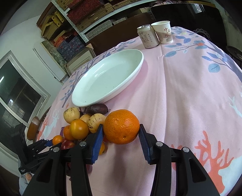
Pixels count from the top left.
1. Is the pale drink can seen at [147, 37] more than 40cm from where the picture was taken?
no
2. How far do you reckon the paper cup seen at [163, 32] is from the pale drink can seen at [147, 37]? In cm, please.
around 6.3cm
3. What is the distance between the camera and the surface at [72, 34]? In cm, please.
around 107.8cm
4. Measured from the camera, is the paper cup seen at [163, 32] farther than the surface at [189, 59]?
yes
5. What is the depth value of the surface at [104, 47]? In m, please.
around 1.036m
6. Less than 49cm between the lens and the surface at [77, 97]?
yes
